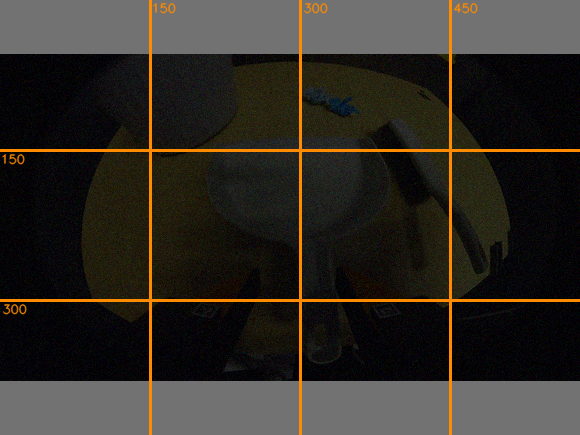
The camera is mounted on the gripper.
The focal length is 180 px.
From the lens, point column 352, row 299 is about 8.7 centimetres away.
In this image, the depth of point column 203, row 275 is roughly 17.2 centimetres.
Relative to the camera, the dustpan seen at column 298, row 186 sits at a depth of 18.9 centimetres.
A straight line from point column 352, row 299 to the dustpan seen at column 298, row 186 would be 14.1 centimetres long.
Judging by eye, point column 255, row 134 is 22.0 centimetres from the camera.
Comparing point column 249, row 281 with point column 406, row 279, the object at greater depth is point column 406, row 279.
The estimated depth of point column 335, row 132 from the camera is 22.1 centimetres.
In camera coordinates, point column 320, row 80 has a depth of 26.5 centimetres.
